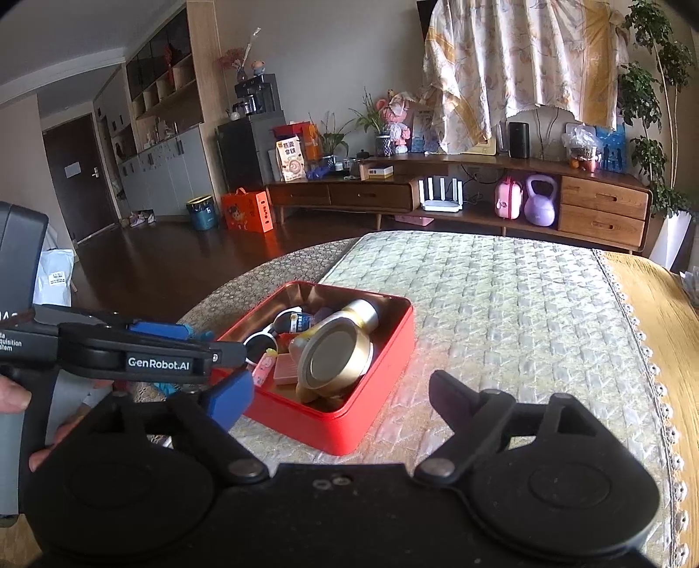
which nearer the surface at <249, 203> vs the surface at <439, 245>:
The surface at <439, 245>.
distance from camera to the surface at <579, 120>:
4 ft.
greater camera distance (the surface at <499, 233>, the surface at <300, 223>):
The surface at <300, 223>.
3D dist the surface at <439, 245> to the surface at <159, 258>:
8 ft.
estimated depth of the surface at <143, 228>:
12 ft.
the surface at <159, 258> range from camera:
8 ft.
range the surface at <249, 203> to the surface at <143, 228>:
7 ft.
